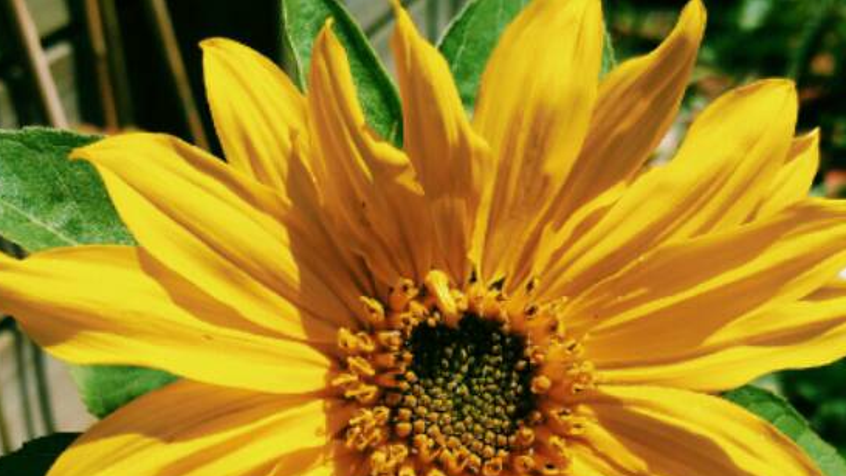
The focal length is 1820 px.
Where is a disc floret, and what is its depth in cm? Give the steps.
Location: (460, 394)
Opposite edges: (343, 329), (566, 459)
Size in the image = √((566 - 343)² + (459 - 329)²) = 258 px
Actual size ≈ 4.4 cm
Depth = focal length · actual size / size in the image = 1820 · 4.4 / 258 = 31.0 cm
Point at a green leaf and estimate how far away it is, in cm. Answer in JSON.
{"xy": [310, 22], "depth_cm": 29.3}
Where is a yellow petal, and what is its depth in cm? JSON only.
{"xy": [135, 317], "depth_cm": 26.4}
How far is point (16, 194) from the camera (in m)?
0.28
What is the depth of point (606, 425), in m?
0.31
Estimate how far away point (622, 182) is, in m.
0.29
